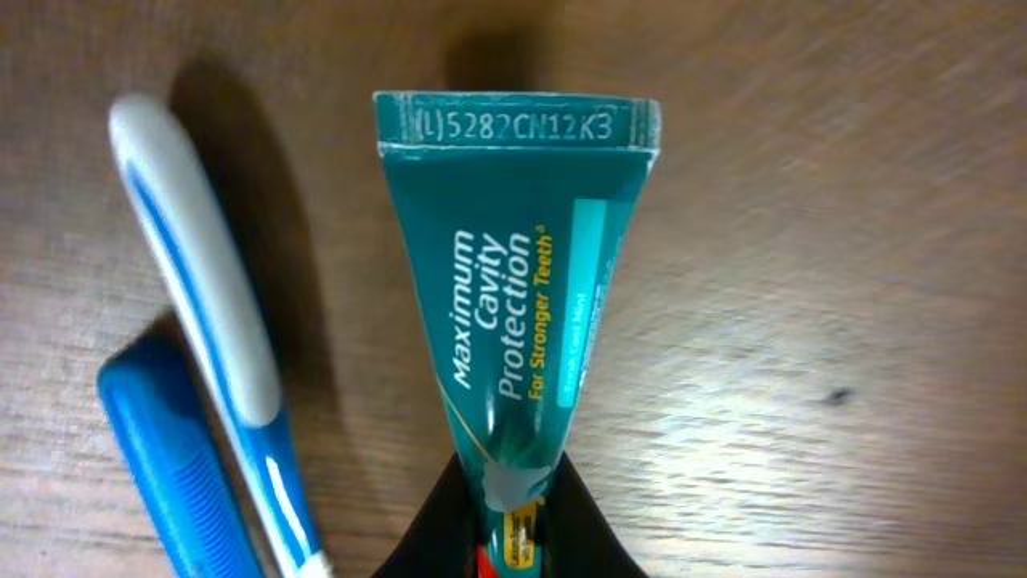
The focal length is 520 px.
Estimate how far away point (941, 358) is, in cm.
9.7
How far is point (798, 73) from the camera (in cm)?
7.5
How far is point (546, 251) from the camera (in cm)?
6.0
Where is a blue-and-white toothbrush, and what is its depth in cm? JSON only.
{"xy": [180, 215], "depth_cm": 6.8}
